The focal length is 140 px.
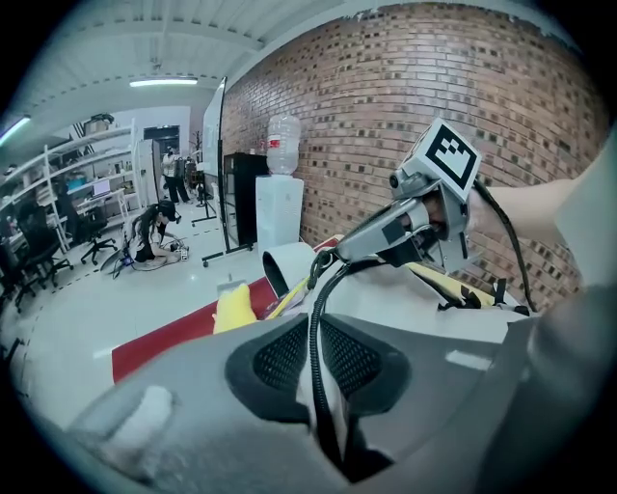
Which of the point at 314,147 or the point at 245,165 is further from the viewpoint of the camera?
the point at 245,165

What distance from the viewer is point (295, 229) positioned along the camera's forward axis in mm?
1264

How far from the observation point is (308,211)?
1.349 metres

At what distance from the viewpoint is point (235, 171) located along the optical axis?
1.278 meters

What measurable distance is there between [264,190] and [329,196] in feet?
1.691

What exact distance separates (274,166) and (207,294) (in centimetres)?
115.3

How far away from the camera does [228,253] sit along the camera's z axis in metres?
1.441

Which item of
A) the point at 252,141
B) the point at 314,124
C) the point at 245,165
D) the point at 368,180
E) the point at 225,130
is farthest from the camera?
the point at 225,130

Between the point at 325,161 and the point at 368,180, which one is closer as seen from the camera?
the point at 368,180

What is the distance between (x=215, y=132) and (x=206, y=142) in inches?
23.08

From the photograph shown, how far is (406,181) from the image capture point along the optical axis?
144 mm

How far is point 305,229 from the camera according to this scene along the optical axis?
144.8 centimetres

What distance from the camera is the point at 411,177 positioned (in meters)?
0.139

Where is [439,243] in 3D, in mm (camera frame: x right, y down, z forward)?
(146, 0, 134)

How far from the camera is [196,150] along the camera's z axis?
2424mm

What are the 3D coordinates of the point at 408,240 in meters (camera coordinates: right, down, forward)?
(0.134, -0.003, 0.178)

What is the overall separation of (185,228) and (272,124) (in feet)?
6.971

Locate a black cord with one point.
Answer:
[313,317]
